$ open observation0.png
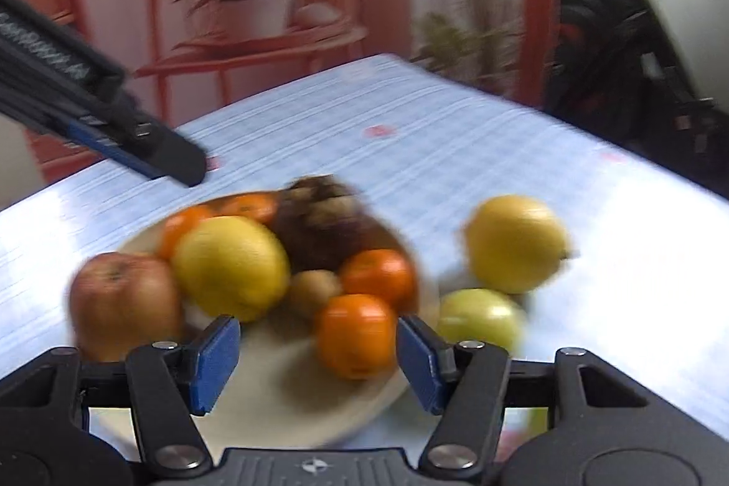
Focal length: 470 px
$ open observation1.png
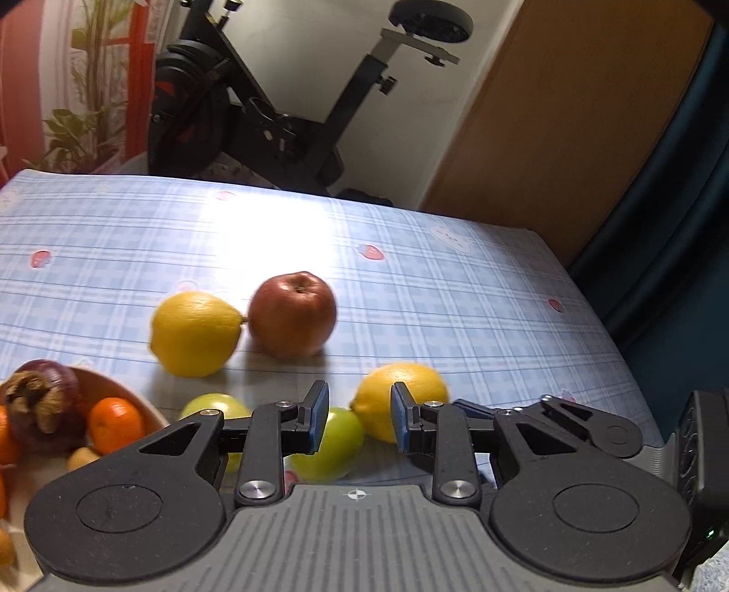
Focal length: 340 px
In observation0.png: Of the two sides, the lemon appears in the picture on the left.
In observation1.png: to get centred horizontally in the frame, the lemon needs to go right.
